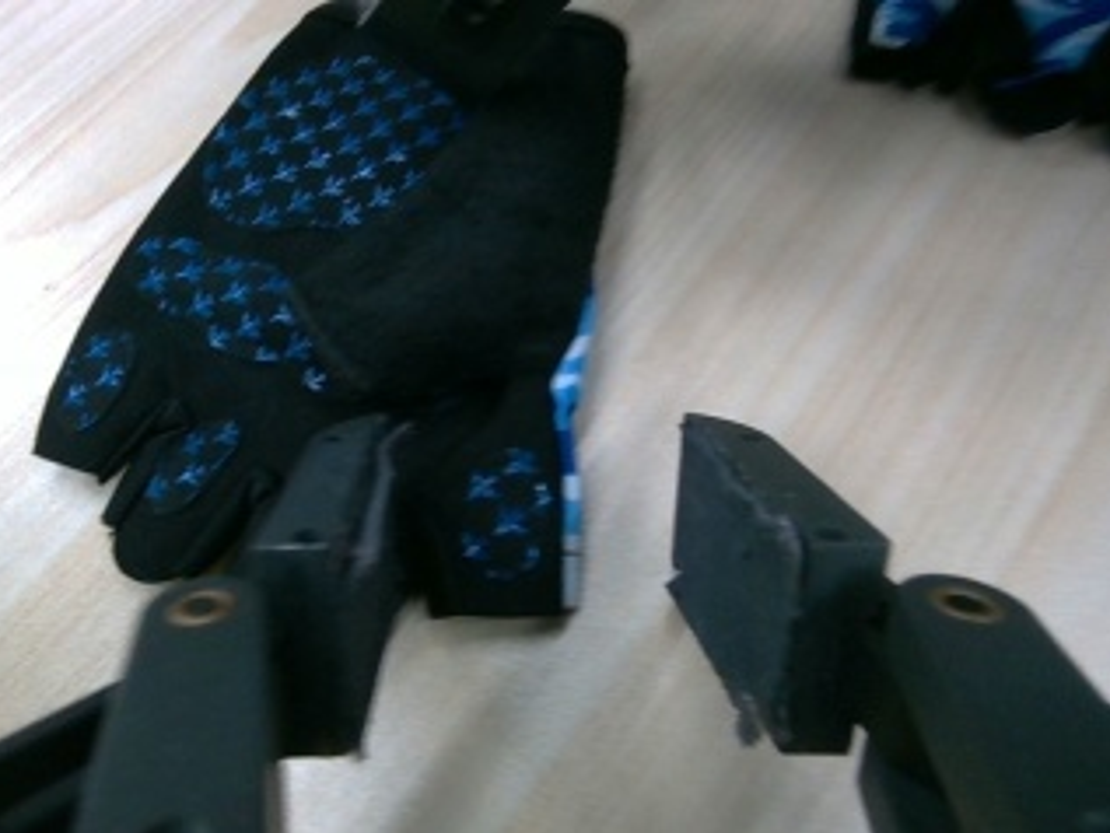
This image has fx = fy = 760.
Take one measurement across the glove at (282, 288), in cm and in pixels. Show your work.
True size: about 12.8 cm
Edge pixels: (47, 458), (621, 45)
Size in the image = sqrt((621 - 47)^2 + (458 - 45)^2) = 707 px
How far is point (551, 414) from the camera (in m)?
0.11
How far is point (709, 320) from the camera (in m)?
0.13
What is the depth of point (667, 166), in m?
0.14
